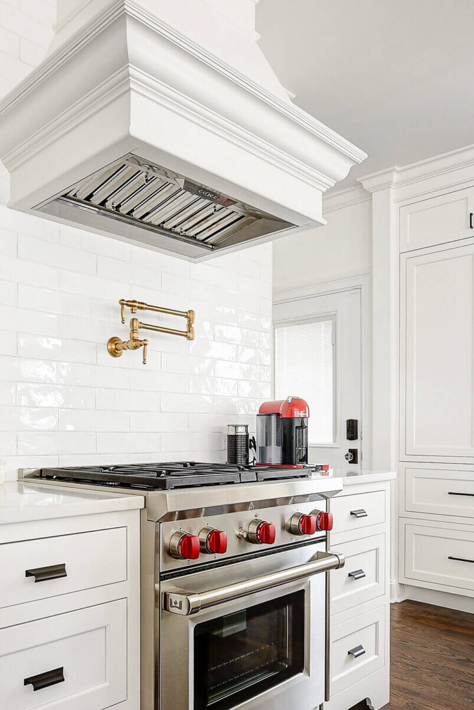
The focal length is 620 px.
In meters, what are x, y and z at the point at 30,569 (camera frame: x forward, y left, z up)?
(1.16, 0.41, -0.43)

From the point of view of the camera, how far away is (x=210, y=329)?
2644 mm

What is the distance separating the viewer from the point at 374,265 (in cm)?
432

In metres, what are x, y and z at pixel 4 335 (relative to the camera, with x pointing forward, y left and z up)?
(1.87, 0.73, 0.06)

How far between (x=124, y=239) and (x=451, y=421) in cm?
251

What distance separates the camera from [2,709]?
1.09 metres

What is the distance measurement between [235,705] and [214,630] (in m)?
0.23

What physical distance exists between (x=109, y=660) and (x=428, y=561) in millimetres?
3006

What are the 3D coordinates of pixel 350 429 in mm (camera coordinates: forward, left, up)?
(4420, -786, -545)

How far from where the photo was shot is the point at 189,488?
1512 millimetres

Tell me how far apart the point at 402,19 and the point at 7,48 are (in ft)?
5.39

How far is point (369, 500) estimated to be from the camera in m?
2.30

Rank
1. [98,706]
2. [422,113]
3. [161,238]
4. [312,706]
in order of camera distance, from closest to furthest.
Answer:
1. [98,706]
2. [312,706]
3. [161,238]
4. [422,113]

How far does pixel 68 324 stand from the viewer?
2.07 meters

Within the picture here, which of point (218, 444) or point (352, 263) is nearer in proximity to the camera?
point (218, 444)

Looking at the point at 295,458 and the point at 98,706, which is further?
the point at 295,458

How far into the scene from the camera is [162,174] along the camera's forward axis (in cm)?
181

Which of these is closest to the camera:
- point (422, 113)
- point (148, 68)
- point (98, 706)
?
point (98, 706)

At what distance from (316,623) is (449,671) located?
1.23m

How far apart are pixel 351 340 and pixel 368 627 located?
8.40ft

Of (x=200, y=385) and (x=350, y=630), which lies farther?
(x=200, y=385)

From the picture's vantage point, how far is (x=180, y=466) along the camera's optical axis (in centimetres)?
200

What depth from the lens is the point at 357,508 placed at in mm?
2213
